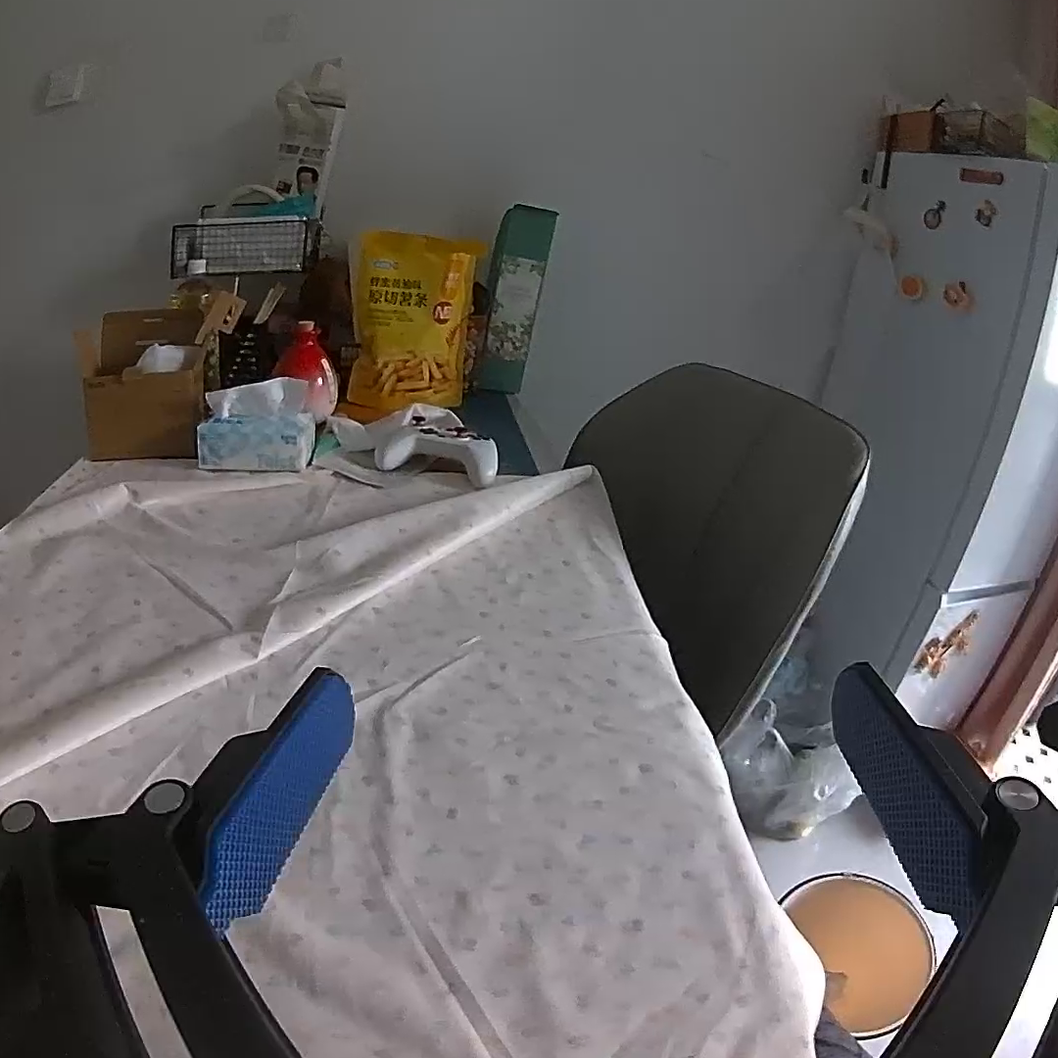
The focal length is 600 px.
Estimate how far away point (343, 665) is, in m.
0.406
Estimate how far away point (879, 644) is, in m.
1.164
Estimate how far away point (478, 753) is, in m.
0.363
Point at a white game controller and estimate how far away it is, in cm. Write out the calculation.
Position in the image: (418, 439)
Endpoints: (379, 441), (498, 461)
Span in the image = √((498 − 379)² + (461 − 441)²) = 121 px
Physical span ≈ 15.1 cm
Distance = focal length × physical span / span in the image = 600 × 15.1 / 121 = 74.9 cm
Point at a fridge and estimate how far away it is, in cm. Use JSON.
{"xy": [973, 363], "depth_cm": 93.8}
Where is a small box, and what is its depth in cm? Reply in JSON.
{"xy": [135, 416], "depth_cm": 58.4}
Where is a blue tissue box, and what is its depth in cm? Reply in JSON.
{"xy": [244, 444], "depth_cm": 61.6}
